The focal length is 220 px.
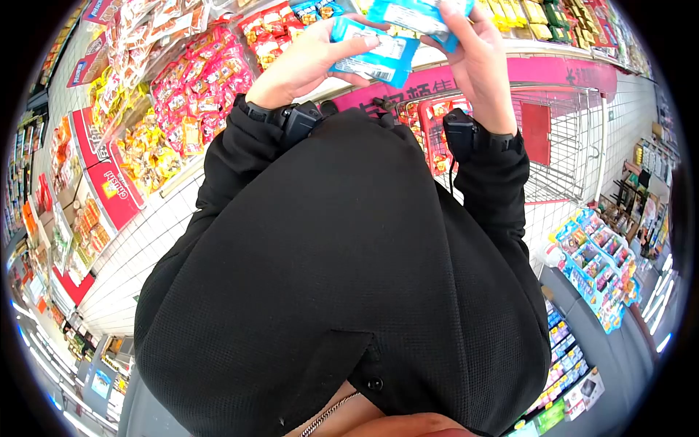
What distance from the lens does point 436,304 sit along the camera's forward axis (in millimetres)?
135

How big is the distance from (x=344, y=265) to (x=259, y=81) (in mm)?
206

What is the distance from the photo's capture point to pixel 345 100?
1186 millimetres

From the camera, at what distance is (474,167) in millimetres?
248

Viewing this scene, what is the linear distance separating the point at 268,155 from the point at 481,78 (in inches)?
9.95

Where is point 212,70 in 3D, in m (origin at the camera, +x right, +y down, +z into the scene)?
(-0.325, -0.365, 0.380)

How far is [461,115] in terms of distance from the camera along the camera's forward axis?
0.694 ft

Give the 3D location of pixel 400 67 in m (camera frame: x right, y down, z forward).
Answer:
(0.064, -0.178, 0.211)

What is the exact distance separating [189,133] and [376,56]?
523 mm

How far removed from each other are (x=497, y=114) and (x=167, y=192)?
3.281 ft

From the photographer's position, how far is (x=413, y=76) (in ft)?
3.778

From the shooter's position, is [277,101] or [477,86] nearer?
[477,86]

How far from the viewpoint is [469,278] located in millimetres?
168

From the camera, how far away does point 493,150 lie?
208 millimetres

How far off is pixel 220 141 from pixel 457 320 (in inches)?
12.26

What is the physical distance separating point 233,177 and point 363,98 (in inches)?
46.70

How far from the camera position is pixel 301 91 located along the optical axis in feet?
0.721

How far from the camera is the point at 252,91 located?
0.200 meters

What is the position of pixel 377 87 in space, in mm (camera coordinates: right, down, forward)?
(188, -791, 1164)
